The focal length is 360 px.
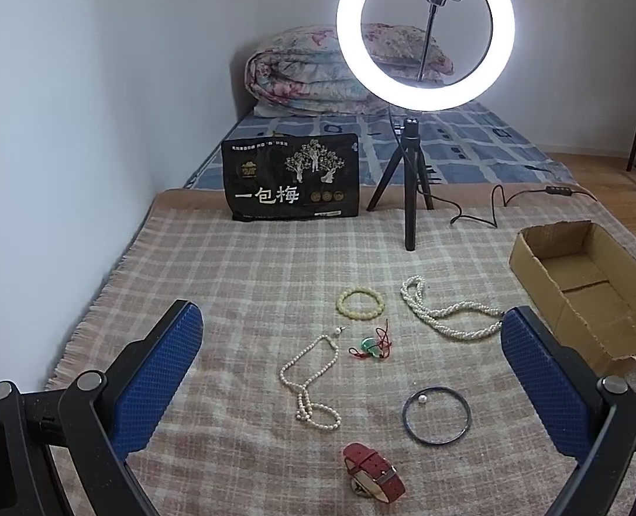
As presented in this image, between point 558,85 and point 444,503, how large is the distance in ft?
6.564

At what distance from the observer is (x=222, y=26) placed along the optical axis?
36.80 inches

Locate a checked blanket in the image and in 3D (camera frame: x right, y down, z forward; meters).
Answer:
(242, 279), at (-0.107, 0.032, 0.507)

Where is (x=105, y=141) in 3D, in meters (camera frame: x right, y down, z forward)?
(-0.348, -0.173, 0.487)

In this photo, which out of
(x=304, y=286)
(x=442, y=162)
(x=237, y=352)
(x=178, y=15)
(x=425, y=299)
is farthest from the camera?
(x=442, y=162)

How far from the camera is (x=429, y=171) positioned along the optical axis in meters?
0.807

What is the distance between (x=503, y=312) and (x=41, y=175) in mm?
615

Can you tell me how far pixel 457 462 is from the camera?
28.1 centimetres

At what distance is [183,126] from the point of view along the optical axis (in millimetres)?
785

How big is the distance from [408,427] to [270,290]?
0.259 metres

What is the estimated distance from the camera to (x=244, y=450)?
0.305 metres

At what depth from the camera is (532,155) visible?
34.90 inches

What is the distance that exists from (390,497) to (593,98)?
2.185 m

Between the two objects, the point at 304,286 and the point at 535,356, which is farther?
the point at 304,286

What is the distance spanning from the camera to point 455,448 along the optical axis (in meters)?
0.294

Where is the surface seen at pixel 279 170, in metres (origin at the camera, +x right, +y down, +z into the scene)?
(-0.066, -0.145, 0.590)

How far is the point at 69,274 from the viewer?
1.384 feet

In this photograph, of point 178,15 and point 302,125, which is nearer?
point 178,15
